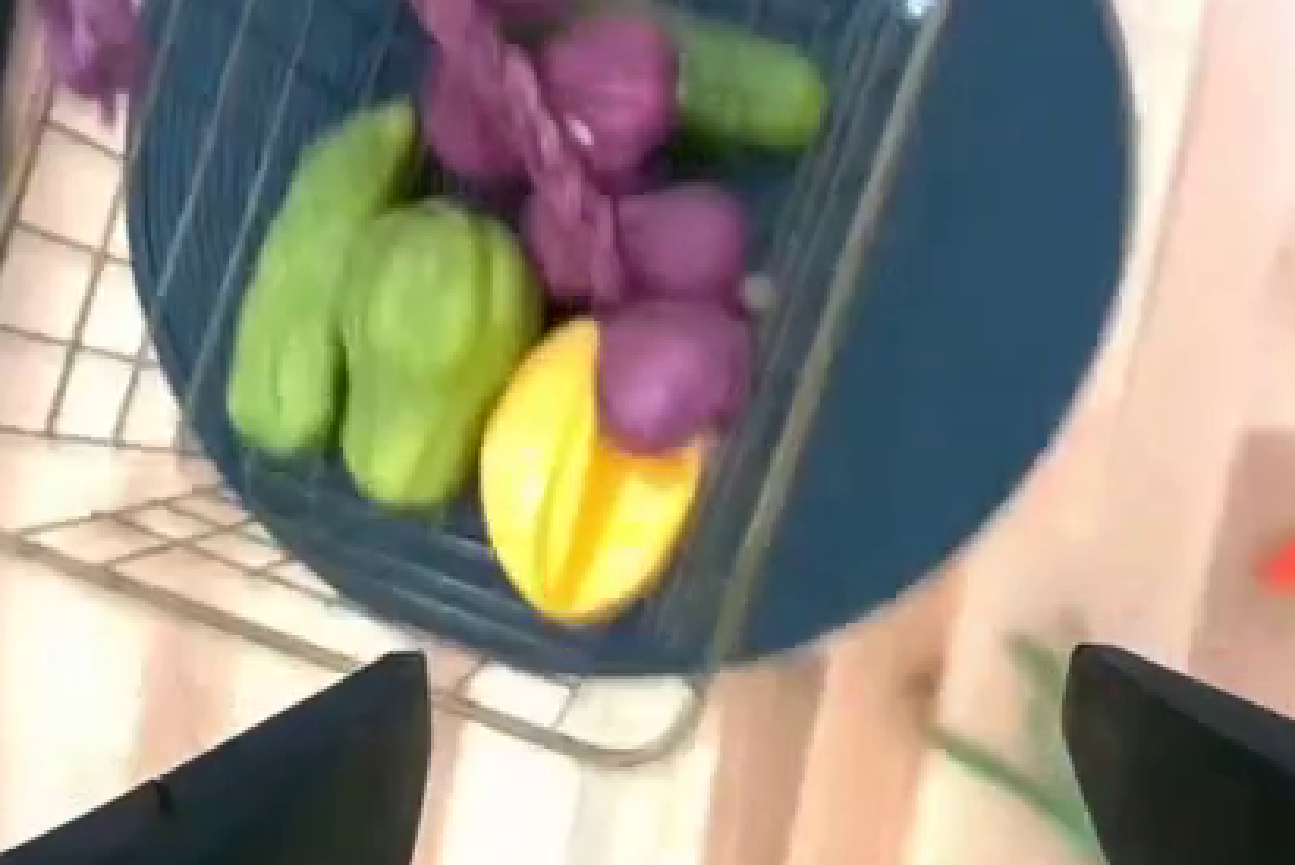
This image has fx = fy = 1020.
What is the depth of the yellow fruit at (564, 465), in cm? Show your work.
Physical size ≈ 7.9 cm
Opposite edges: (501, 393), (658, 573)
Apparent size = √((658 − 501)² + (573 − 393)²) = 239 px
Depth = focal length × physical size / apparent size = 1020 × 7.9 / 239 = 33.7 cm
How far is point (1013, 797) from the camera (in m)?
0.384
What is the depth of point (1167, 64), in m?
0.372
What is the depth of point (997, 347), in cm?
37.8
